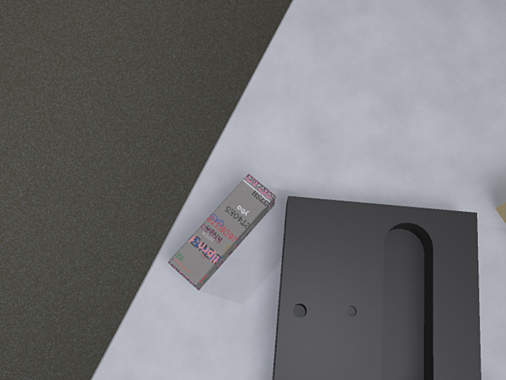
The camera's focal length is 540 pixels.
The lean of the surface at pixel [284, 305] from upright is 90 deg.
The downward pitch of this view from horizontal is 74 deg.
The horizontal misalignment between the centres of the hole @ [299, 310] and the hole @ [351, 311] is 0.047 metres.
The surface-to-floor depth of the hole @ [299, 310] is 0.018 metres.
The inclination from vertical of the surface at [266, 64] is 90 deg.
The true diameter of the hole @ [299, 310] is 0.013 metres.
